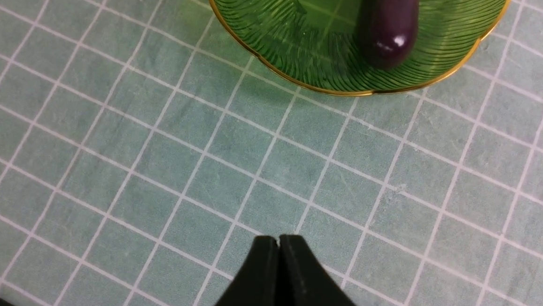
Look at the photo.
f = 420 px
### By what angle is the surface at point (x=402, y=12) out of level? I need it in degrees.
9°

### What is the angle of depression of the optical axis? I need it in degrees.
78°

